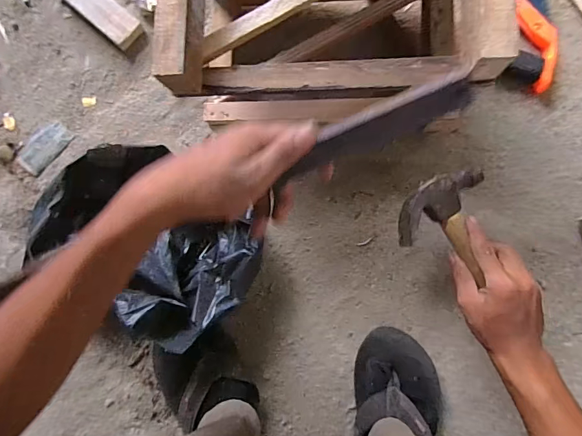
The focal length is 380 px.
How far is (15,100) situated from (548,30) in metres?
0.794

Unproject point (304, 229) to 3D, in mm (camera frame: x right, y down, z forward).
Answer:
(18, 17, 557)

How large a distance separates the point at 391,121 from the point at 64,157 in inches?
19.48

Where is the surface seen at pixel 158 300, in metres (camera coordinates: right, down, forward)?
(-0.167, 0.103, 0.479)

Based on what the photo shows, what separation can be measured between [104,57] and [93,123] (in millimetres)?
108

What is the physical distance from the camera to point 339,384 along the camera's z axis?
0.545 metres

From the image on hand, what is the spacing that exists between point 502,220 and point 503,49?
28.9 cm

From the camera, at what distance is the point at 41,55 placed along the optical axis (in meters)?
0.597

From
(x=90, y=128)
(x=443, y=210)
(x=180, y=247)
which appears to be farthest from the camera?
(x=90, y=128)

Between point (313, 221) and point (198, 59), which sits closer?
point (198, 59)

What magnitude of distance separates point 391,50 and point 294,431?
554 mm

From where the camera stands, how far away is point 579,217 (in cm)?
53.6

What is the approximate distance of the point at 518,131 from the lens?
54.8 centimetres

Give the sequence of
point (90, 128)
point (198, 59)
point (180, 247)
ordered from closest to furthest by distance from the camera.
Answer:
point (198, 59), point (180, 247), point (90, 128)

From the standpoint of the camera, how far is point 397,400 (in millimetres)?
487

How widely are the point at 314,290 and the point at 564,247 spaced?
0.344 metres

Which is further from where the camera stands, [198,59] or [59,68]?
[59,68]

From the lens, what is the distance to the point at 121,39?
56.6 cm

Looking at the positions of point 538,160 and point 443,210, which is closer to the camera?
point 443,210

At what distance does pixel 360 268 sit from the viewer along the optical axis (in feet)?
1.811

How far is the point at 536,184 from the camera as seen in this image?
0.549m

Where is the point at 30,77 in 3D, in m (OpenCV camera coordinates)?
(-0.423, -0.228, 0.595)

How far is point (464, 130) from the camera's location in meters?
0.550
